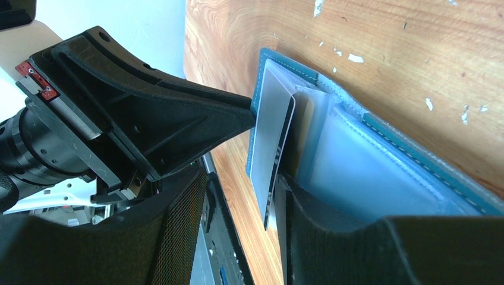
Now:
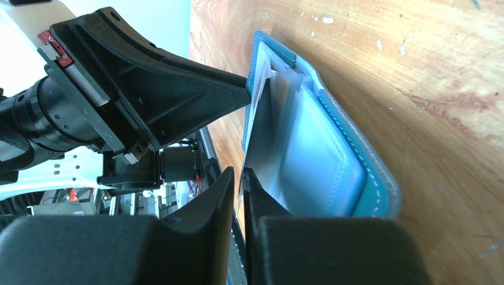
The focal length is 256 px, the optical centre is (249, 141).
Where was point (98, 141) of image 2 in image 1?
[90, 172]
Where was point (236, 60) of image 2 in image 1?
[239, 78]
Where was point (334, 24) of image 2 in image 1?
[364, 65]
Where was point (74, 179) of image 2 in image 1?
[66, 198]
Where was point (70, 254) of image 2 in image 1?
on the gripper
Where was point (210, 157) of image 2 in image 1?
[209, 172]
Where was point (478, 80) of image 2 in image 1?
out of view
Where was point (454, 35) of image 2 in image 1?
out of view
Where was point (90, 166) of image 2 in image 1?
[82, 184]
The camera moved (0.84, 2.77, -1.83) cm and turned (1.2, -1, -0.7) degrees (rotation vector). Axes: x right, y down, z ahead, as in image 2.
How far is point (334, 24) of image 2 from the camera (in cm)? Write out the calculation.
Same point in image 1: (364, 65)
Lens distortion: small
Corrected for the turn = (364, 65) rotated by (-1.2, 1, 0.7) degrees = (370, 72)
Parallax in y = 72 - 24 = 48 px
Pixels from centre = 72 - 141 = -69 px
Depth = (focal length * move down - pixels from centre * move ahead) / parallax = (256 * 2.77 - (-69) * (-1.83)) / 48 = (709.12 - 126.27) / 48 = 582.85 / 48 = 12.1 cm
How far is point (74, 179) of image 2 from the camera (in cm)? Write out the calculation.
Same point in image 1: (66, 198)
Lens distortion: small
Corrected for the turn = (66, 198) rotated by (-1.2, 1, 0.7) degrees = (71, 201)
Parallax in y = 201 - 179 = 22 px
Pixels from centre = 201 - 141 = 60 px
Depth = (focal length * move down - pixels from centre * move ahead) / parallax = (256 * 2.77 - 60 * (-1.83)) / 22 = (709.12 - (-109.8)) / 22 = 818.92 / 22 = 37.2 cm
